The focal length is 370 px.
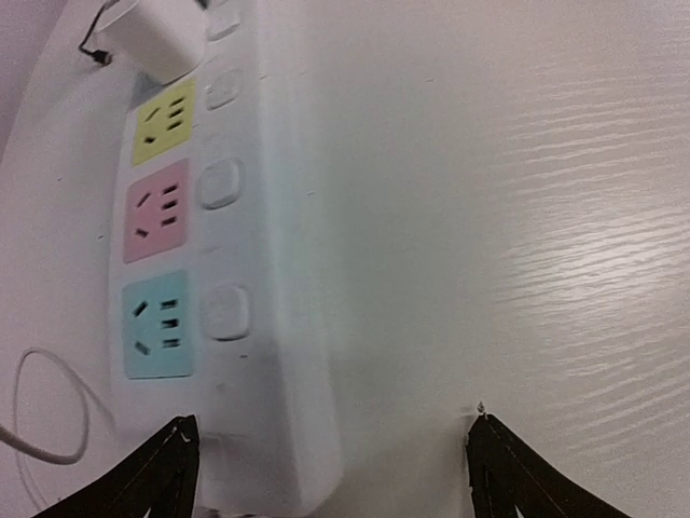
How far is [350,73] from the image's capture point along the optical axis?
142 mm

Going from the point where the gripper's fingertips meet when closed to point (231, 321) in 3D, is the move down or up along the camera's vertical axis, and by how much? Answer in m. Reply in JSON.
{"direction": "up", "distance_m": 0.034}

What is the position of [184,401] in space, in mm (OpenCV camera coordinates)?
(-45, 44, 97)

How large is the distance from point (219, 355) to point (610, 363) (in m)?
0.118

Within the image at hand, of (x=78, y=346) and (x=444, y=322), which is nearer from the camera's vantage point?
(x=444, y=322)

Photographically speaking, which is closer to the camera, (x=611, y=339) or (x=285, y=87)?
(x=611, y=339)

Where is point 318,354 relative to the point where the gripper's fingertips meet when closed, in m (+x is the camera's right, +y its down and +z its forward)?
(-0.005, -0.020, 0.021)

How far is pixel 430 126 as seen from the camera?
4.90 inches

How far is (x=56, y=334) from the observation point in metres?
0.174

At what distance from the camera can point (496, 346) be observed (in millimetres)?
101

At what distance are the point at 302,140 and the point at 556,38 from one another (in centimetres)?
11.7

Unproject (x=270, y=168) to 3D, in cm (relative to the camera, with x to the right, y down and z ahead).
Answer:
(-1.9, -2.5, 10.7)

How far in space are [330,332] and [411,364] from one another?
2.9 cm

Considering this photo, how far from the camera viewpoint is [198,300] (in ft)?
0.340

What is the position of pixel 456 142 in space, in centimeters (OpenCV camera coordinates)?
(4.3, -3.8, 12.0)

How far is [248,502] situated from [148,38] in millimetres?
159

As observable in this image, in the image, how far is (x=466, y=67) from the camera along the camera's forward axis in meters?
0.125

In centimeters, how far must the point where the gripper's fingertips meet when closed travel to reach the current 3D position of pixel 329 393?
2.2

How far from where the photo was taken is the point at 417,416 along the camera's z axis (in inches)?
4.10

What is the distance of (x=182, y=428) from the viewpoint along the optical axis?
8.5cm

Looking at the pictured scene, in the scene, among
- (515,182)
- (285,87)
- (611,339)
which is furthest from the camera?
(285,87)

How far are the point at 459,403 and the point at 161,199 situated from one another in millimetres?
120

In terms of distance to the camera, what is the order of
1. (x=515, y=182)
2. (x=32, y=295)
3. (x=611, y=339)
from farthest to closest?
(x=32, y=295), (x=515, y=182), (x=611, y=339)

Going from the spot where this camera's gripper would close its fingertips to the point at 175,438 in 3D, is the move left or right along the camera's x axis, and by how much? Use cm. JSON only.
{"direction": "left", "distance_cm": 4.0}

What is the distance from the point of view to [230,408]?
0.092m

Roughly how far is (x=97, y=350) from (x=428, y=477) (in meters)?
0.164
